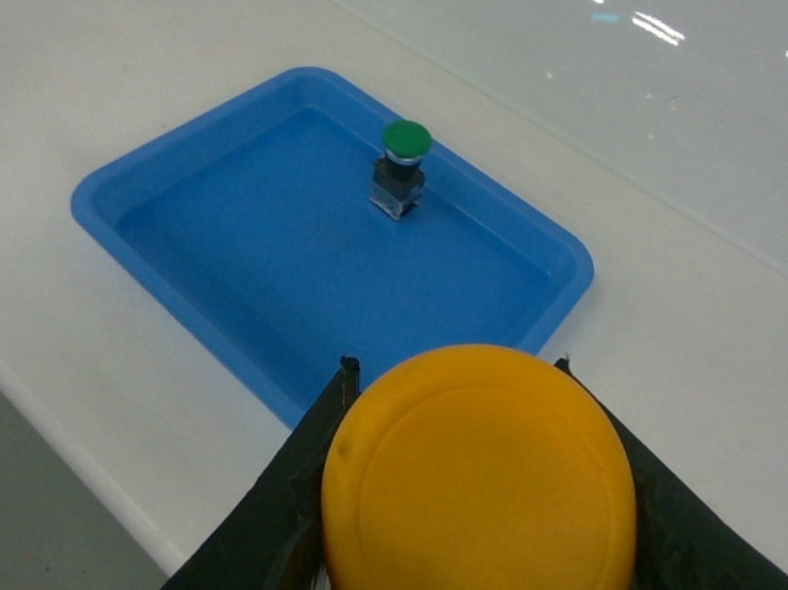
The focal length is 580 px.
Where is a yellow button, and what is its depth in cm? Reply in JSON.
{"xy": [476, 473], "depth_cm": 6.9}
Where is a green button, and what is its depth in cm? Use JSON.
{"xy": [409, 140], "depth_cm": 43.2}
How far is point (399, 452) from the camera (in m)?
0.070
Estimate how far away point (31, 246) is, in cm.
41.6
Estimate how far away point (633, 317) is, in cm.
46.2
